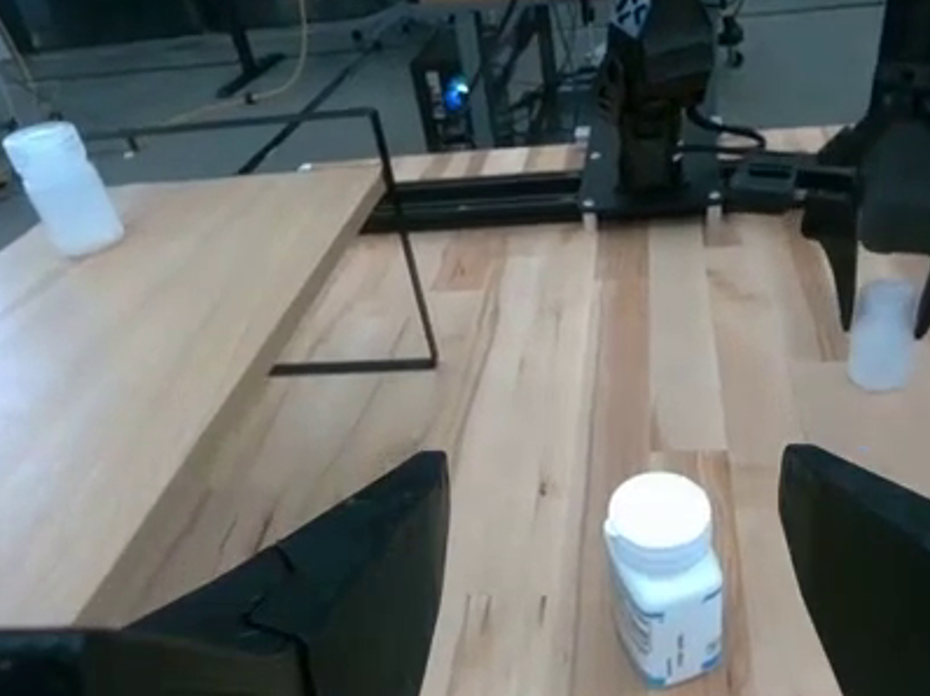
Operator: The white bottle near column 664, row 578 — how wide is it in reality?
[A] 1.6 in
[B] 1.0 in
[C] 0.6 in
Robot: A
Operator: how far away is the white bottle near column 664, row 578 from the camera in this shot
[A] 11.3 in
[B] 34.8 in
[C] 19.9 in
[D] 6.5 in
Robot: A
